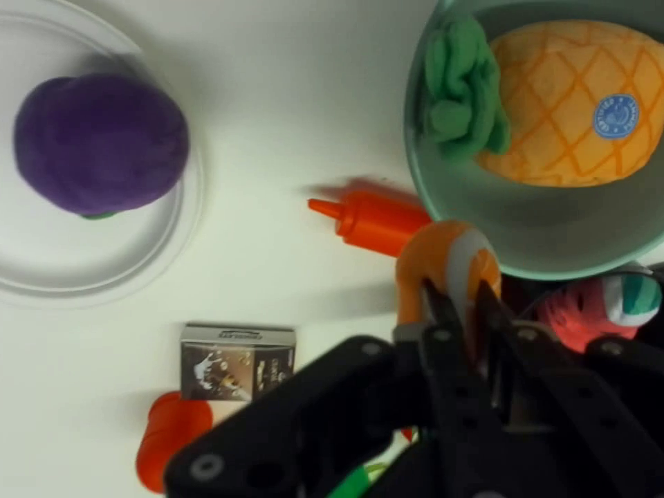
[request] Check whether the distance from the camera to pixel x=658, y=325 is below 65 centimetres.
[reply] yep
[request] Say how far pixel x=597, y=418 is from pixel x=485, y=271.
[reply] approx. 78 millimetres
